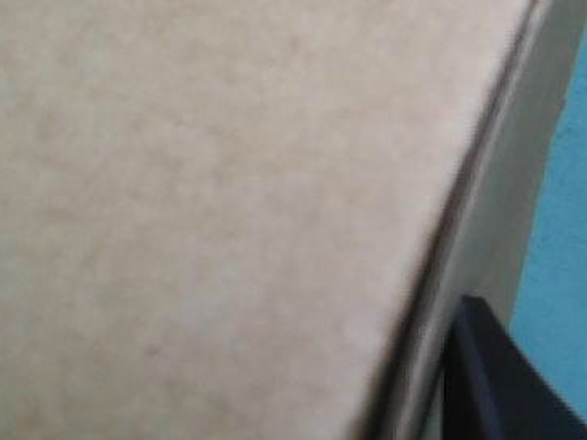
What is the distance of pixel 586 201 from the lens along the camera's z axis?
0.260 m

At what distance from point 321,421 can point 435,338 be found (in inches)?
0.90

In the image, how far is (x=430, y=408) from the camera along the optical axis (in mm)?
115

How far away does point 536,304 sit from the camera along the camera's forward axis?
0.822 feet

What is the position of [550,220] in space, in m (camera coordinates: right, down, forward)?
(0.086, 0.001, 0.259)

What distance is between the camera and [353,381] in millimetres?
79

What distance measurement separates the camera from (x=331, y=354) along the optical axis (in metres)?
0.079

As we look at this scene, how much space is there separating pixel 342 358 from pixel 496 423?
0.019m

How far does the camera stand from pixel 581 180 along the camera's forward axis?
0.262m

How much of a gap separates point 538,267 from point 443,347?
6.36 inches

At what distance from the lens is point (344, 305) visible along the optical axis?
0.266 feet

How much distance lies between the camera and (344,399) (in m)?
0.078

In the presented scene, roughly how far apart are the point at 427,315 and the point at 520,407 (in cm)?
1.4

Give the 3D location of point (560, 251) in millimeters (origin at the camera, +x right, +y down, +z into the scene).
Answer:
(87, 11, 255)

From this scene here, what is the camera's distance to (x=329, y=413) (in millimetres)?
77

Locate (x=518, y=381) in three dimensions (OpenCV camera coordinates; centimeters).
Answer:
(2.6, 1.9, 9.2)
